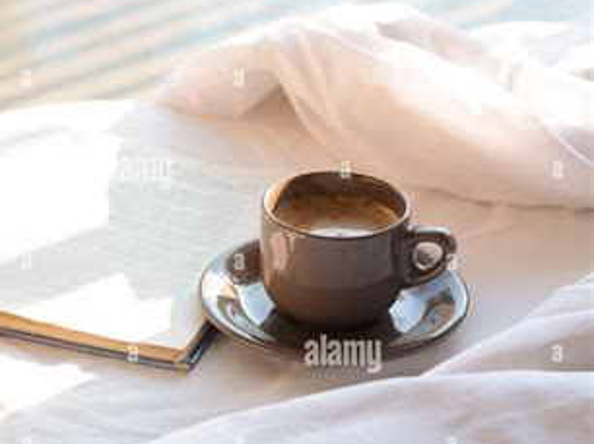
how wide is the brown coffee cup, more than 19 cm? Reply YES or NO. NO.
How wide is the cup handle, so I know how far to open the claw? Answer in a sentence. My estimate is 2.6 cm.
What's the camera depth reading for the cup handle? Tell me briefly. Maybe 108.3 cm.
